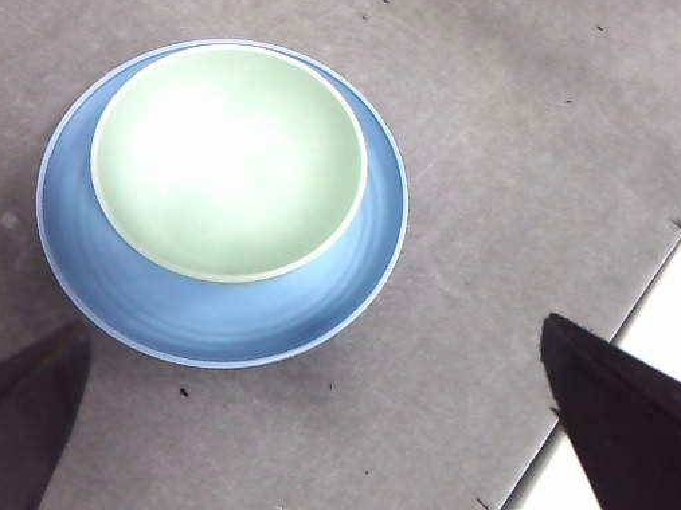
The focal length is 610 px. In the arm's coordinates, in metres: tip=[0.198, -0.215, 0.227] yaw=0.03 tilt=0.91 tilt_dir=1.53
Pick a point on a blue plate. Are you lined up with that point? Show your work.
Blue plate: pixel (179, 318)
Spot straight below the gripper: (282, 468)
Offset right in the picture ≈ -0.053 m
Offset up in the picture ≈ 0.061 m
Picture right, in the arm's axes = (cos(yaw), sin(yaw)) = (cos(0.03), sin(0.03)) = (1.000, 0.030)
Picture up, in the arm's axes = (-sin(yaw), cos(yaw)) = (-0.030, 1.000)
Move = offset right · picture right + offset up · picture up = -0.053 · (1.000, 0.030) + 0.061 · (-0.030, 1.000) = (-0.055, 0.059) m
New position = tip + move = (0.198, -0.215) + (-0.055, 0.059) = (0.143, -0.156) m
Distance to move = √((-0.055)² + 0.059²) = 0.081 m
Lined up (within 0.02 m)? 0.081 ≥ 0.02, so no
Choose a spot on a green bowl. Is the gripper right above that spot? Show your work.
Green bowl: pixel (230, 161)
Spot straight below the gripper: (282, 468)
Offset right in the picture ≈ -0.035 m
Offset up in the picture ≈ 0.155 m
Picture right, in the arm's axes = (cos(yaw), sin(yaw)) = (cos(0.03), sin(0.03)) = (1.000, 0.030)
Picture up, in the arm's axes = (-sin(yaw), cos(yaw)) = (-0.030, 1.000)
Move = offset right · picture right + offset up · picture up = -0.035 · (1.000, 0.030) + 0.155 · (-0.030, 1.000) = (-0.040, 0.154) m
New position = tip + move = (0.198, -0.215) + (-0.040, 0.154) = (0.158, -0.061) m
Distance to move = √((-0.040)² + 0.154²) = 0.159 m
Lined up (within 0.02 m)? 0.159 ≥ 0.02, so no
